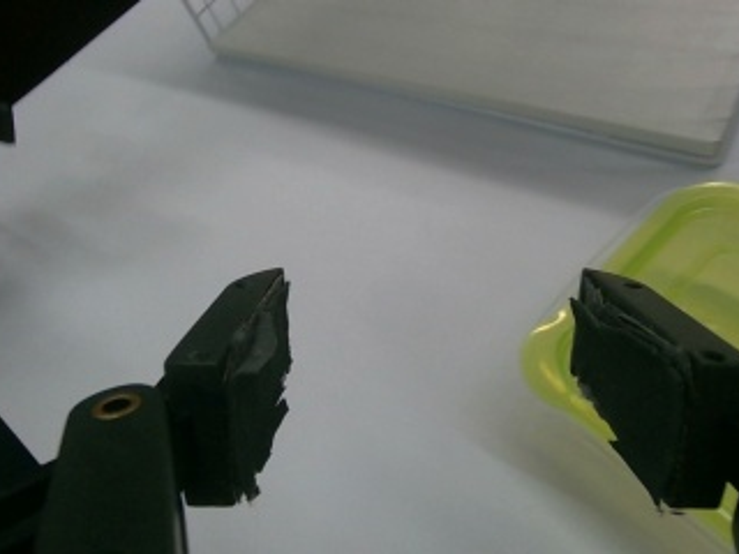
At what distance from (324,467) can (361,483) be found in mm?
19

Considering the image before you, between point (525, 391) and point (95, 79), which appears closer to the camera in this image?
point (525, 391)

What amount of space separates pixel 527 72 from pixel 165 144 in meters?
0.271

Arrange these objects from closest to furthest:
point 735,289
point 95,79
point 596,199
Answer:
point 735,289 < point 596,199 < point 95,79

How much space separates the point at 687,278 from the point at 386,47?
0.821ft

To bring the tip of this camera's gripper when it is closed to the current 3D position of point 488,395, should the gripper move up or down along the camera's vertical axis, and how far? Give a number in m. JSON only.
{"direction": "down", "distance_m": 0.045}

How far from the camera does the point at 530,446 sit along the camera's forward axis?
201 mm

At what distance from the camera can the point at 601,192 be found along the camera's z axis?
254 millimetres

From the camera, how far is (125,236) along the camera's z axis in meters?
0.346

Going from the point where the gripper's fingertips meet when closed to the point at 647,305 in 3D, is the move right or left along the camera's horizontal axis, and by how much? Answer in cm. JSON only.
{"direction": "right", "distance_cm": 3.1}

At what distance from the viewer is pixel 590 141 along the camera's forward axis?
0.272 meters

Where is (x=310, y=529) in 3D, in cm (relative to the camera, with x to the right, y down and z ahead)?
(-2.4, 10.6, 21.0)

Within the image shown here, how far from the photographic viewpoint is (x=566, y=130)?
0.278 meters

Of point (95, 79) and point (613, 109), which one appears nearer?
point (613, 109)

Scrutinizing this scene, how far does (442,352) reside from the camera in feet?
0.770

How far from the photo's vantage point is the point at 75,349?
0.997 feet

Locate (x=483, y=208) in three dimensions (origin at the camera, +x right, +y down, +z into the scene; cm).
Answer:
(6.2, -3.7, 27.1)

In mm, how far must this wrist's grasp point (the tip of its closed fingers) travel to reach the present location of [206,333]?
52

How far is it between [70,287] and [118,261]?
3.5cm

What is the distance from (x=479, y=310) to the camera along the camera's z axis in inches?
9.46

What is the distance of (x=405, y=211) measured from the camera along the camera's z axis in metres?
0.287

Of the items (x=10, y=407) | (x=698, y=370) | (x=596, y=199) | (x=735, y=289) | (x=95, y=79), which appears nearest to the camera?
(x=698, y=370)

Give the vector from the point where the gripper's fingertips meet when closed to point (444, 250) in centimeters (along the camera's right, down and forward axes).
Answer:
(2.7, -2.0, 15.2)

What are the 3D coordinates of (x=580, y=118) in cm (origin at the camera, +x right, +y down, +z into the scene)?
(11.5, -8.6, 26.8)

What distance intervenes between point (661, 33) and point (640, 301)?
27.9 centimetres

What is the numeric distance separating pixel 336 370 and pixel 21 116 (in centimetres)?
43.3

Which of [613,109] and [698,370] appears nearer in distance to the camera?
[698,370]
